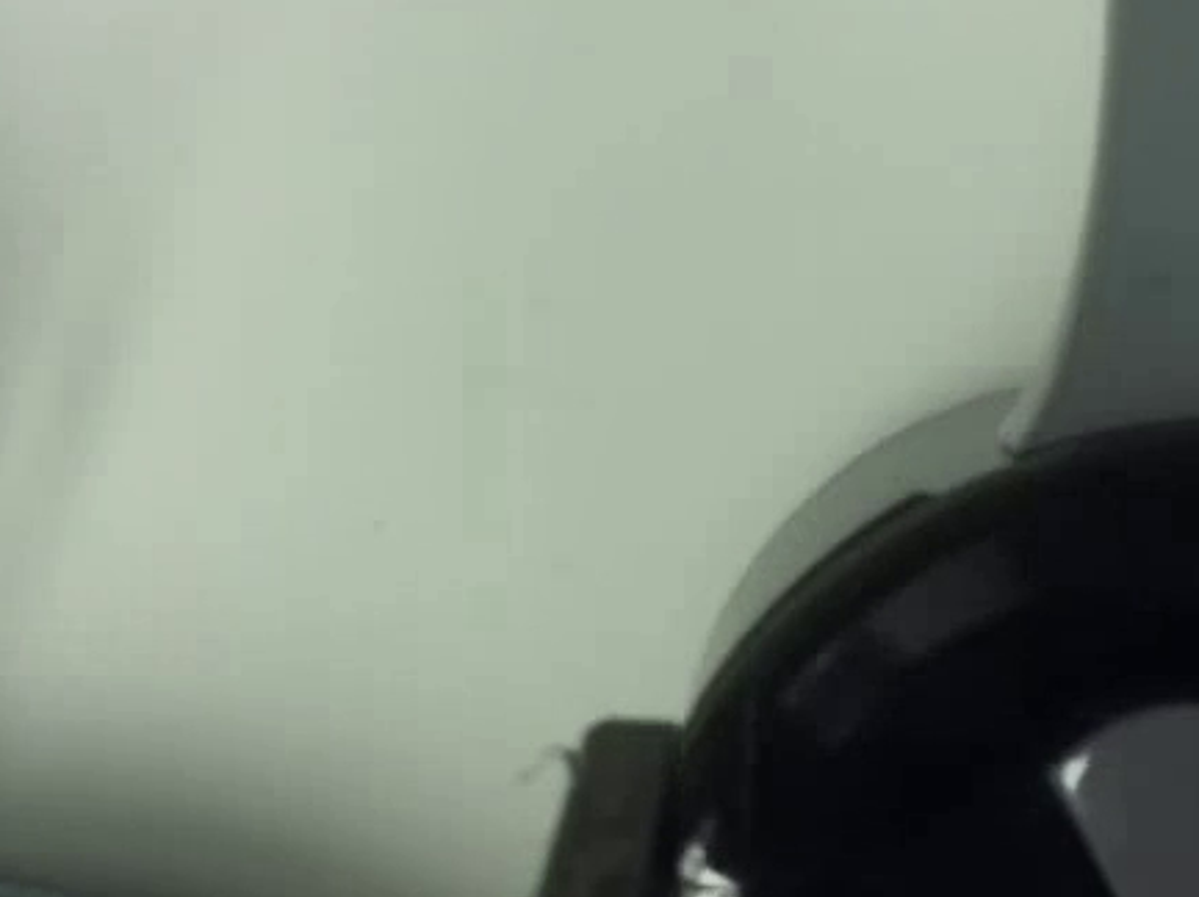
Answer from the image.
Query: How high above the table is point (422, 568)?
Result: 0.0 centimeters
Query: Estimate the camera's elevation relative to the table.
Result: 26.7 centimeters
